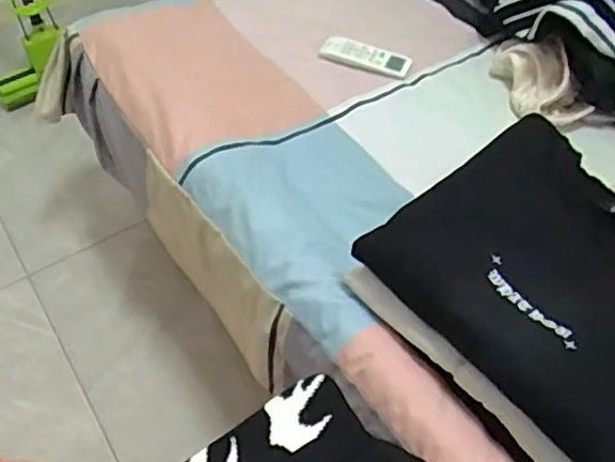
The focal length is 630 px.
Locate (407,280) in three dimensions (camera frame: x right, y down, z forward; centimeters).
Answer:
(9.1, 4.5, 57.8)

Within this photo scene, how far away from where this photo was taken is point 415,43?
1.005m

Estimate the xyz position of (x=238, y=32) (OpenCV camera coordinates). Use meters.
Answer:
(-0.105, -0.303, 0.971)

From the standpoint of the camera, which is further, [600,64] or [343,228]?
[600,64]

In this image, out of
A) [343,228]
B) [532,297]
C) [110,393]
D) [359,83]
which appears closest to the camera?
[532,297]

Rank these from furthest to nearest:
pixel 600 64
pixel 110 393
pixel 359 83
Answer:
pixel 110 393 → pixel 359 83 → pixel 600 64

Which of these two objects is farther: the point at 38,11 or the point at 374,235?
the point at 38,11

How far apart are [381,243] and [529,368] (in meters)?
0.171

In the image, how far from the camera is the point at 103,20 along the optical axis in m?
0.934

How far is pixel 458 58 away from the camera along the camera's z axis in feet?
3.145

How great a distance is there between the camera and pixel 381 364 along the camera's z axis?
600 millimetres

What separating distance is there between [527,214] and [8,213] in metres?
1.033

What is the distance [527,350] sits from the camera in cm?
53.0

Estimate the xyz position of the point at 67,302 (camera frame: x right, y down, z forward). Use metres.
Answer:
(-0.442, 0.131, 1.172)

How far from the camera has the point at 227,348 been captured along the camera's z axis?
106.3 cm

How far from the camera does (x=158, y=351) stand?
3.607 feet

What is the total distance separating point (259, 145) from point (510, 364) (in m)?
0.408

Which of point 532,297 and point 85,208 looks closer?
point 532,297

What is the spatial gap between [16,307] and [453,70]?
2.725 ft

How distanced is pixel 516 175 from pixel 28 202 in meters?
0.985

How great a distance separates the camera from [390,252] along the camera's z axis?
1.948ft

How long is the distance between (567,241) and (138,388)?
0.721 metres

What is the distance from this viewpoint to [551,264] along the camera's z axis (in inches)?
22.52
